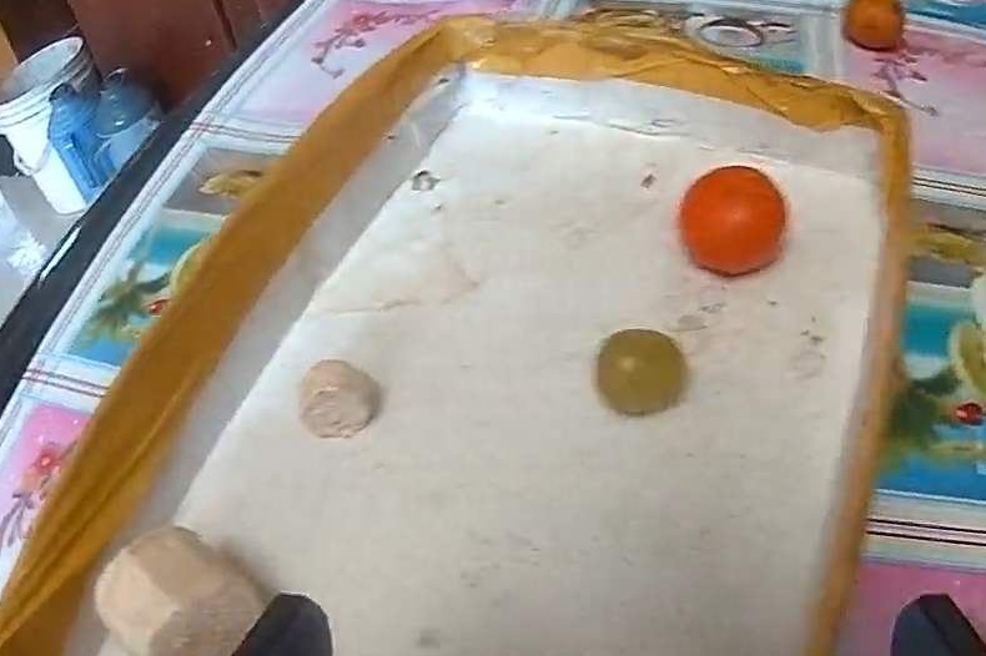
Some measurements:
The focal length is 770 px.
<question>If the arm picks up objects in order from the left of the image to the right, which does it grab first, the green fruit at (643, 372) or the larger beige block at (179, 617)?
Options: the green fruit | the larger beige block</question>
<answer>the larger beige block</answer>
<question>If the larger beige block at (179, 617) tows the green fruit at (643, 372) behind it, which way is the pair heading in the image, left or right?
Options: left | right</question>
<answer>left</answer>
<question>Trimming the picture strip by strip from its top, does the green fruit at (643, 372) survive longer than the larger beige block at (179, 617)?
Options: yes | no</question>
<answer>no</answer>
